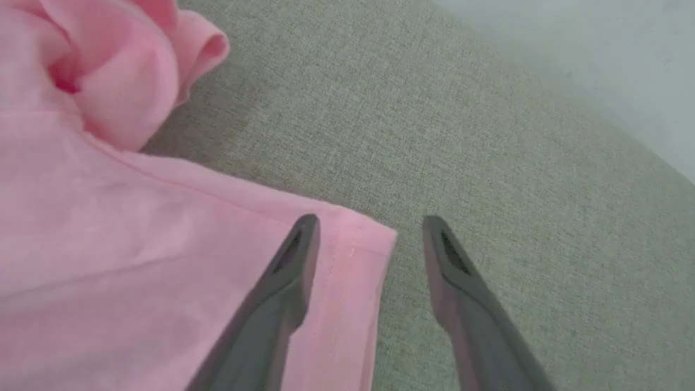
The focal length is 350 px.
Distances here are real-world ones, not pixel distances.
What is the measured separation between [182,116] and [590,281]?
8.63 inches

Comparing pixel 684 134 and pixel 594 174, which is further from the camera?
pixel 684 134

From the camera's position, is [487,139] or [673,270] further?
[673,270]

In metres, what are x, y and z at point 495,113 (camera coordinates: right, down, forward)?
(0.086, -0.048, 0.197)

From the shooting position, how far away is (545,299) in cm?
17.1

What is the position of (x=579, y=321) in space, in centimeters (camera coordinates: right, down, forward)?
(12.2, 6.7, 17.6)

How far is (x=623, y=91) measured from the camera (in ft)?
1.093

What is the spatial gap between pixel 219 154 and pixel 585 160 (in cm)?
22.1

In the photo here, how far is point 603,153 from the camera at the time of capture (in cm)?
22.8

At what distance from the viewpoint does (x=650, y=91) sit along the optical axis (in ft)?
1.052

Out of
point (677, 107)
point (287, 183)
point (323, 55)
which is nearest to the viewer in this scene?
point (287, 183)

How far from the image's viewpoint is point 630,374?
0.181 metres

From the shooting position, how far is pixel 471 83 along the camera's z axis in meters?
0.198

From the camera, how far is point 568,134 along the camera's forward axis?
219 mm

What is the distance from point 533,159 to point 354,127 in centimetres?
11.4

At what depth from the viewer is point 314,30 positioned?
0.167m

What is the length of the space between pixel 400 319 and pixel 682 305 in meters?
0.218

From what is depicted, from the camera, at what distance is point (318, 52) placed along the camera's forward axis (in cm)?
16.4

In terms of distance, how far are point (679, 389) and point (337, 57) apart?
279mm

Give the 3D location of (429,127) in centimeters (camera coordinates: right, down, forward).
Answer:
(4.2, -3.5, 17.5)

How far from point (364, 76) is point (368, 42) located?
2.2 centimetres

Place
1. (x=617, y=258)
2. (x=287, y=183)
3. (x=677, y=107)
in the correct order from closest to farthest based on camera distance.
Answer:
1. (x=287, y=183)
2. (x=617, y=258)
3. (x=677, y=107)

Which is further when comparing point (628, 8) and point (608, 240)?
point (628, 8)
